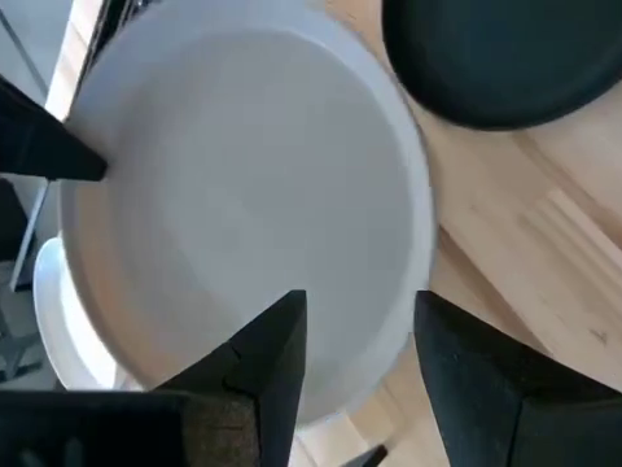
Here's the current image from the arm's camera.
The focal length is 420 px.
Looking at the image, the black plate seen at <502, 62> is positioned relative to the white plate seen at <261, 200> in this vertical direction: up.
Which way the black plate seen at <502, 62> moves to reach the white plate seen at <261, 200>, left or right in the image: left.
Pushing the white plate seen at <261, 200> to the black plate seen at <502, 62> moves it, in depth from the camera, farther
